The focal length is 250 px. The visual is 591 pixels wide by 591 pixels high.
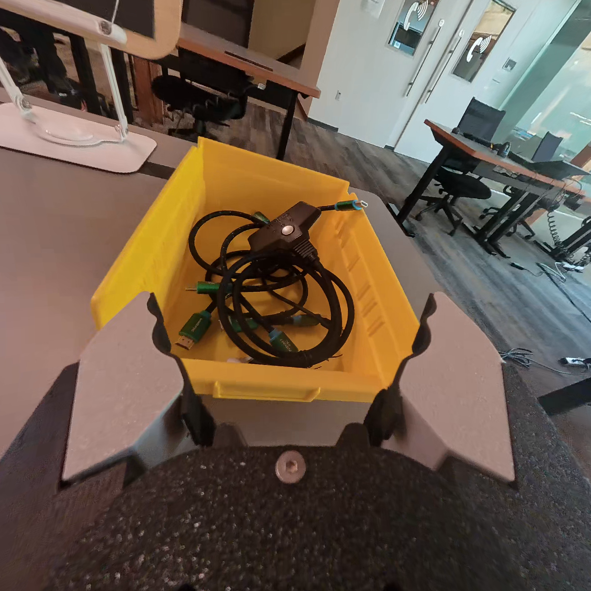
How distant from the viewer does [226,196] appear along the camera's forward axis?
1.184 ft

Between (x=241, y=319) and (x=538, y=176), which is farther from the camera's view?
(x=538, y=176)

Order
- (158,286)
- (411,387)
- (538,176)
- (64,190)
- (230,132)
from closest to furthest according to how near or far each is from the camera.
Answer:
(411,387), (158,286), (64,190), (538,176), (230,132)

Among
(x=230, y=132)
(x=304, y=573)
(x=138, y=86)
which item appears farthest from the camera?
(x=230, y=132)

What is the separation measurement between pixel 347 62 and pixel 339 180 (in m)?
4.532

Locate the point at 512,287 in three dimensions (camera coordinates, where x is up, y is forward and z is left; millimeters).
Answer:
(72, 2184, -1916)

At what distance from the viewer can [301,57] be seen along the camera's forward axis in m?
4.216

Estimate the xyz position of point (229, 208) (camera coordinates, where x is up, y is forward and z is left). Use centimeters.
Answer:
(13.2, 37.4, 10.0)

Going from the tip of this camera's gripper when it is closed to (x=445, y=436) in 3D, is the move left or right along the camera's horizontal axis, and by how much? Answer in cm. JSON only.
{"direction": "right", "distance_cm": 3.8}

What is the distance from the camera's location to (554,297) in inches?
90.52

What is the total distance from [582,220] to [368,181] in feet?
9.334

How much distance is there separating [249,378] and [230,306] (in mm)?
114

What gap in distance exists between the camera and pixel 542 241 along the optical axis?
3.155 metres

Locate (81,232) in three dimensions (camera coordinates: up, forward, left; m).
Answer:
(0.073, 0.286, 0.247)

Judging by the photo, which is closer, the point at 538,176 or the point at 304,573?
the point at 304,573

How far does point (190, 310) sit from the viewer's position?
0.259m

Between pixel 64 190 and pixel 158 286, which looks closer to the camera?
pixel 158 286

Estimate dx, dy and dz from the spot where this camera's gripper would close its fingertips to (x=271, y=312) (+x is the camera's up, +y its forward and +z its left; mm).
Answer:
(-28, 145, 26)

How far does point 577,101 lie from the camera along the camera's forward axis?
142.21 inches

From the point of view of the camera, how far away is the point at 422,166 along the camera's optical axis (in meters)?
4.404

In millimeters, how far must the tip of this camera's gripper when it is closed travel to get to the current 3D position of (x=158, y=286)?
131

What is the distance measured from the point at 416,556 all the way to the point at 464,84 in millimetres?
5685

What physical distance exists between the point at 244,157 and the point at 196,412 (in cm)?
33.6

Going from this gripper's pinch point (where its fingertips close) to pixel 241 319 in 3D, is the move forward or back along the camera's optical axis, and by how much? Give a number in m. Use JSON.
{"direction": "forward", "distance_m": 0.077}

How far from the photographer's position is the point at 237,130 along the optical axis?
2805 millimetres

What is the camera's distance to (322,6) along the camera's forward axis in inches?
140.31

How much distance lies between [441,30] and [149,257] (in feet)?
17.186
